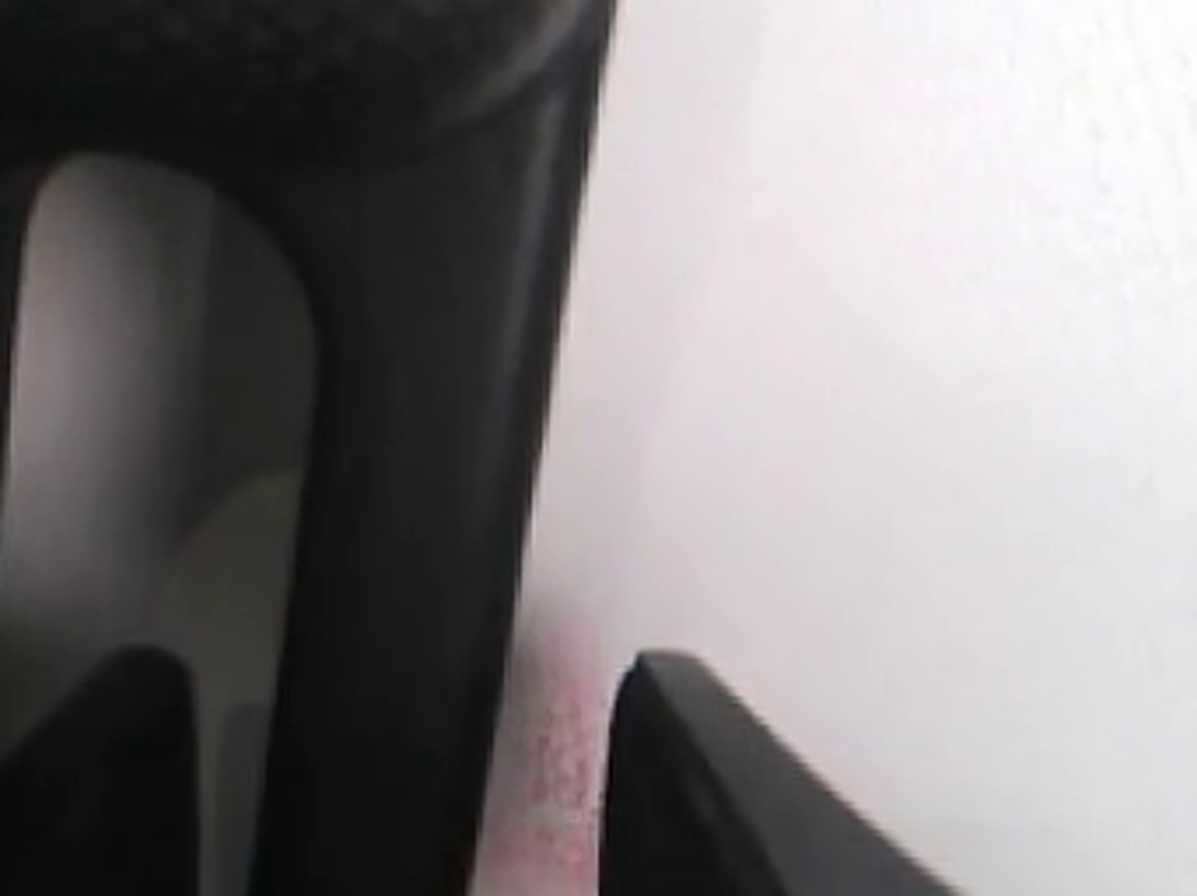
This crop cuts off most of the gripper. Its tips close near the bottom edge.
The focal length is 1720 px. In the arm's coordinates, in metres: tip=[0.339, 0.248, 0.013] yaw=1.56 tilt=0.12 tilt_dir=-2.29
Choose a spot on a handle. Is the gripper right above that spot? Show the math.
Handle: pixel (418, 495)
Going straight down, the gripper lands at: (400, 870)
Gap right in the picture ≈ 0.001 m
Gap up in the picture ≈ 0.032 m
Picture right, in the arm's axes = (cos(yaw), sin(yaw)) = (cos(1.56), sin(1.56)) = (0.011, 1.000)
Picture up, in the arm's axes = (-sin(yaw), cos(yaw)) = (-1.000, 0.011)
Move = gap right × picture right + gap up × picture up = 0.001 × (0.011, 1.000) + 0.032 × (-1.000, 0.011) = (-0.032, 0.001) m
Target = tip + move = (0.339, 0.248) + (-0.032, 0.001) = (0.307, 0.249) m
Distance to move = √((-0.032)² + 0.001²) = 0.032 m
Lined up (within 0.02 m)? 0.032 ≥ 0.02, so no
